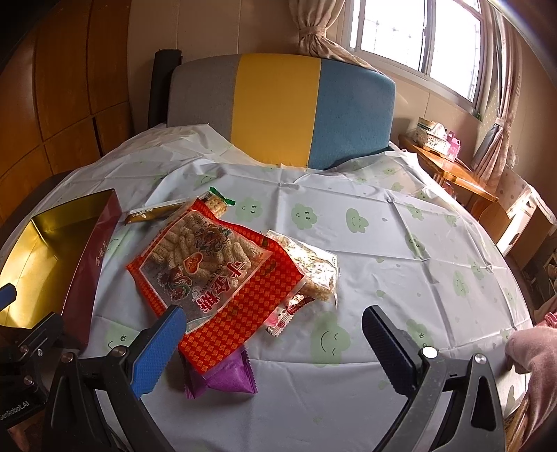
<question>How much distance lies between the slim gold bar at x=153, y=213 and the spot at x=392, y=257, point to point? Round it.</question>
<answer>approx. 40 cm</answer>
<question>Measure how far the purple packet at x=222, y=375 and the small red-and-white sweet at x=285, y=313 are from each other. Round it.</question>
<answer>approx. 10 cm</answer>
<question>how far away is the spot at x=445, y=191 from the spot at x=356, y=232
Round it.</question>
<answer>approx. 55 cm</answer>
